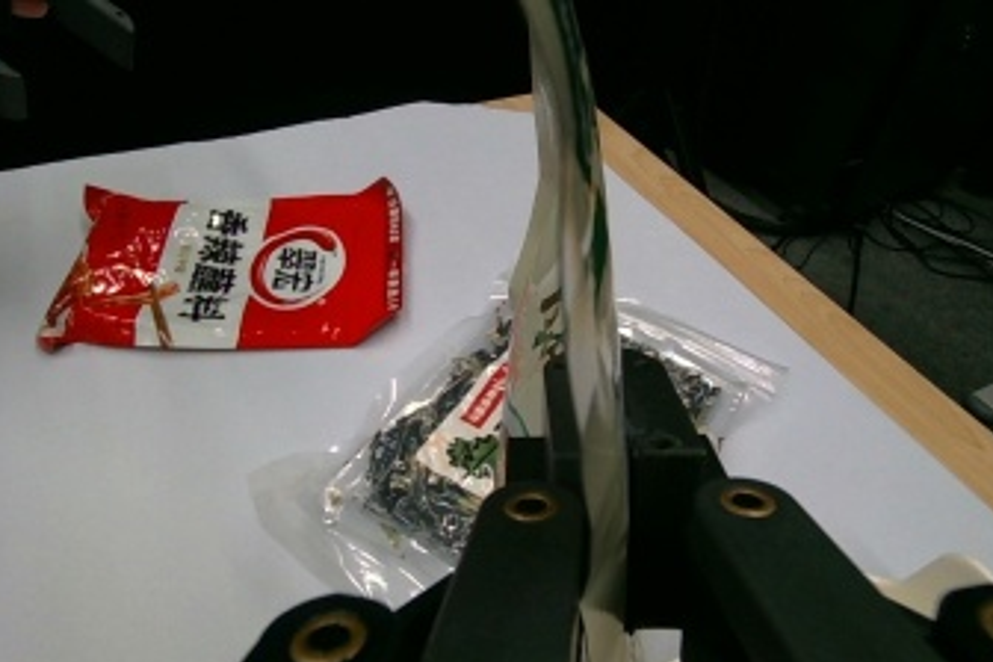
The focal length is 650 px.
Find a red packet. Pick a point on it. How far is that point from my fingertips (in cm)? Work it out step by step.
Where the fingertips would meet: at (593, 392), depth ≈ 11.2 cm
Red packet: at (270, 273), depth ≈ 44.0 cm
Ahead = object depth - fingertip depth = 44.0 - 11.2 = 32.8 cm
Right of the fingertips ≈ -19.6 cm
Down from the fingertips ≈ -6.2 cm
Straight-line distance = sqrt(ahead^2 + right^2 + down^2) = sqrt(32.8^2 + (-19.6)^2 + (-6.2)^2) = 38.7 cm
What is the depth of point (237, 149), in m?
0.542
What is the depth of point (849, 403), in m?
0.404
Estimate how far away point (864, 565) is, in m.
0.328
